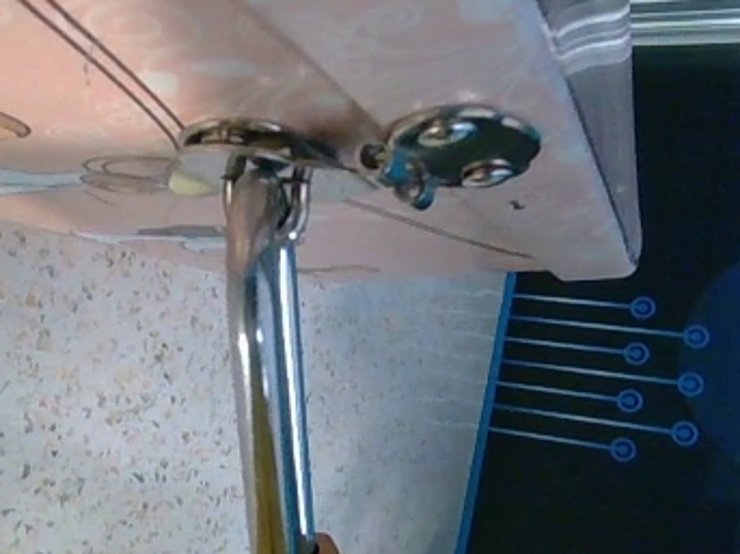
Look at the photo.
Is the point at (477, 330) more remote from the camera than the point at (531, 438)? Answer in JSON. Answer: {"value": false}
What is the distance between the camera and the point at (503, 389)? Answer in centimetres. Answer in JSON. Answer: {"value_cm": 66.3}
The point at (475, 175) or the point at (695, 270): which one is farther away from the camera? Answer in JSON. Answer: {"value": "point at (695, 270)"}
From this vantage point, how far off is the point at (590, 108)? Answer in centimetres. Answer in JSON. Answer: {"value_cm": 8.0}
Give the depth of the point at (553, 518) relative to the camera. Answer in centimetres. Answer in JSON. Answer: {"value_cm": 61.5}
